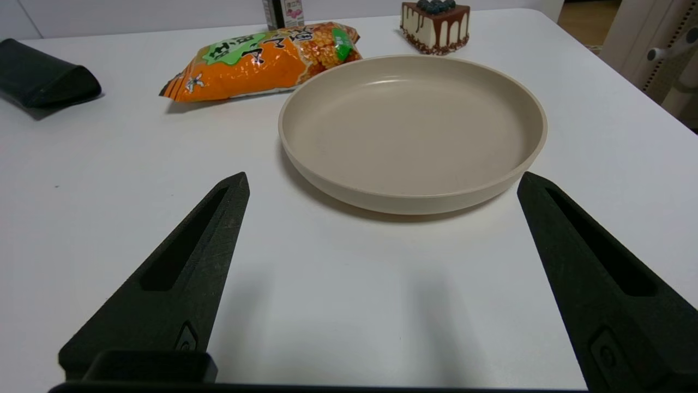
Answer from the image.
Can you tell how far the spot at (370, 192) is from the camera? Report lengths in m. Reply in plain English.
I'd estimate 0.223m.
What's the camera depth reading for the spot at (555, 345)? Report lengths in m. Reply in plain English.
I'd estimate 0.173m.
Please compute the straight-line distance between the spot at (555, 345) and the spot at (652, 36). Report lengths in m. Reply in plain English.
They're about 1.515m apart.
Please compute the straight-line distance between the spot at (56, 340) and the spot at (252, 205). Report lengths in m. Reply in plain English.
That's roughly 0.133m.
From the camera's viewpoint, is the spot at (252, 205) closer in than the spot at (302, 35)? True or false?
True
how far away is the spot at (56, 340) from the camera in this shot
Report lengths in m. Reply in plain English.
Somewhere near 0.189m.
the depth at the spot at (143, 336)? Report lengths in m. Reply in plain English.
Close to 0.069m.
